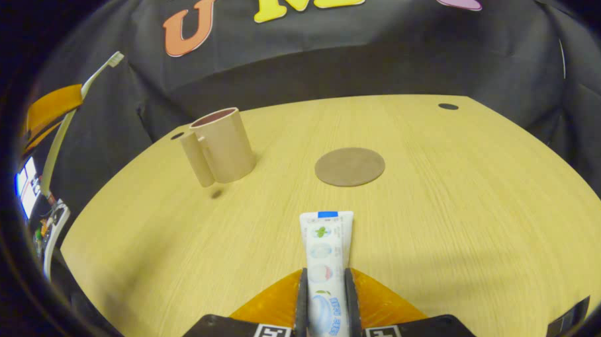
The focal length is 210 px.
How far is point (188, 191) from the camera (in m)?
0.268
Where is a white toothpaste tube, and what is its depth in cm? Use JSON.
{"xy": [326, 237], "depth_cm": 14.5}
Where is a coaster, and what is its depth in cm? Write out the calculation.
Location: (349, 166)
Endpoints: (314, 167), (385, 167)
Apparent size = 385 - 314 = 71 px
Actual size ≈ 9.1 cm
Depth = focal length * actual size / apparent size = 210 * 9.1 / 71 = 26.9 cm
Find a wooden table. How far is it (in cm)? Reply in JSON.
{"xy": [469, 200], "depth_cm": 18.7}
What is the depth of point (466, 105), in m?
0.449
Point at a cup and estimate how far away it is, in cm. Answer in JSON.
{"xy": [223, 147], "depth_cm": 24.7}
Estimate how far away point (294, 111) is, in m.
0.527
